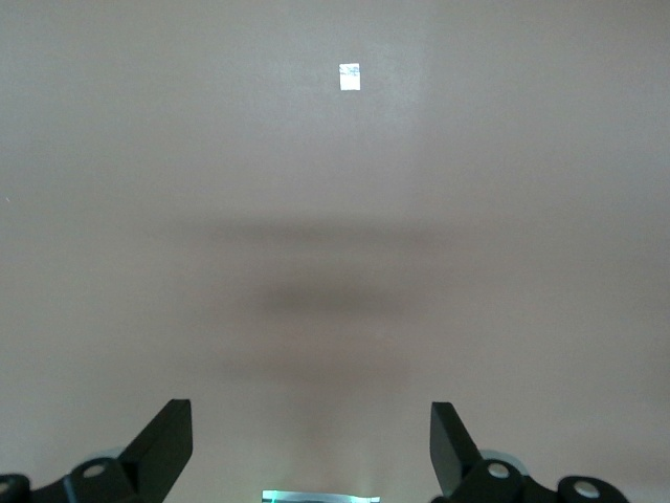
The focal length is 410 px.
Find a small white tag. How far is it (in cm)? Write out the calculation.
Location: (350, 70)
Endpoints: (349, 63), (349, 89)
Size in the image = 89 − 63 = 26 px
Real size ≈ 3.0 cm
Distance = focal length × real size / size in the image = 410 × 3.0 / 26 = 47.3 cm
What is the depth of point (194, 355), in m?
0.601
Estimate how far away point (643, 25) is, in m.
0.480
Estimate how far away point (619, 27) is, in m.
0.480
